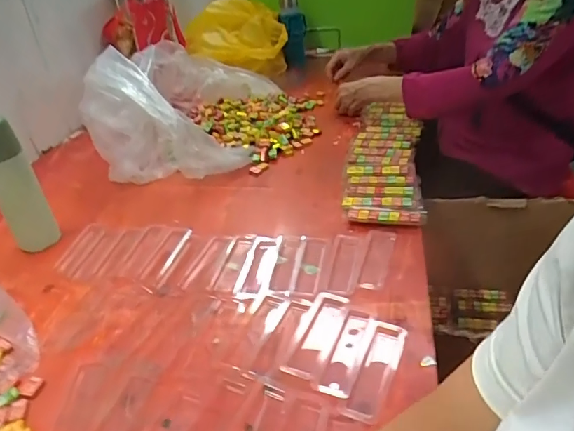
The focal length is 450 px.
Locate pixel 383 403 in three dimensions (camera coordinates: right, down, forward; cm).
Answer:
(10.7, 20.7, 49.4)

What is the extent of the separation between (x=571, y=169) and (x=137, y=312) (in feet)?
3.858

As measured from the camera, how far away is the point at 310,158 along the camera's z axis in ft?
3.253

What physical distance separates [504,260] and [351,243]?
1.556 feet

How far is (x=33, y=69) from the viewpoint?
112.1 centimetres

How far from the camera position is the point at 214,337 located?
0.595m

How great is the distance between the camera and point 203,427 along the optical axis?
490mm

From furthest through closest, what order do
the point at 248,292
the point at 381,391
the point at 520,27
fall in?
the point at 520,27
the point at 248,292
the point at 381,391

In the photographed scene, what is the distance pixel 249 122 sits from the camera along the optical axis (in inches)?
44.59

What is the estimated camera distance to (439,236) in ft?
3.201

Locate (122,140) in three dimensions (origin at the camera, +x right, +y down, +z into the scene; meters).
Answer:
(-0.363, -0.165, 0.986)

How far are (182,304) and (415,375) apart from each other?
1.088 feet

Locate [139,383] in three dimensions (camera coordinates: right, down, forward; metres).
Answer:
(-0.179, 0.203, 0.540)

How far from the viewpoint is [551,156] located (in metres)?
1.184

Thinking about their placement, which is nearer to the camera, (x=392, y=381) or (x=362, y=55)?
(x=392, y=381)

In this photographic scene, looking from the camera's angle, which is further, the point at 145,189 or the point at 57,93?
the point at 57,93

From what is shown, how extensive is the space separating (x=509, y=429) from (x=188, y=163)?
29.55 inches

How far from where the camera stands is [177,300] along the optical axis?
0.654m

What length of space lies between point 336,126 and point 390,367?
0.695m

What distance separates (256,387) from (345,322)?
0.486 ft

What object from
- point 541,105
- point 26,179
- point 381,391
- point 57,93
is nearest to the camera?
point 381,391

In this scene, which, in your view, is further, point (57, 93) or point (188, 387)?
point (57, 93)

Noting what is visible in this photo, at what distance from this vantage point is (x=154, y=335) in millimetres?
608
